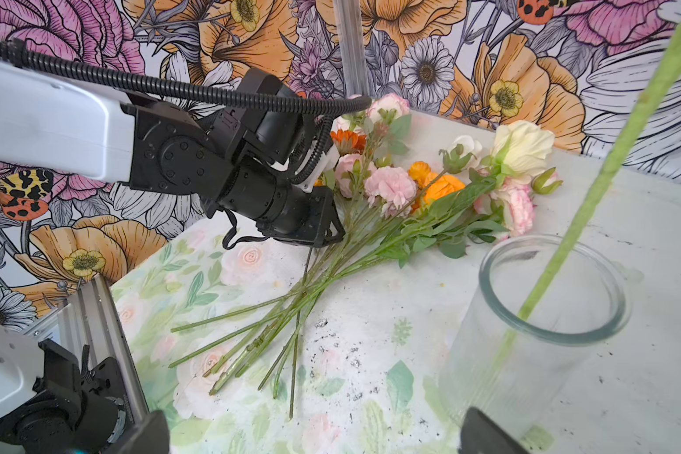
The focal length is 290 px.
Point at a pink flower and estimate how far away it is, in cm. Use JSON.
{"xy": [390, 185], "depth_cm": 43.6}
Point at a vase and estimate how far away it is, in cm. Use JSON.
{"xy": [513, 359], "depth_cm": 17.0}
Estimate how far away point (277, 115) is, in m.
0.270
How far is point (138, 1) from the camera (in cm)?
44.8
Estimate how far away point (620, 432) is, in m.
0.267
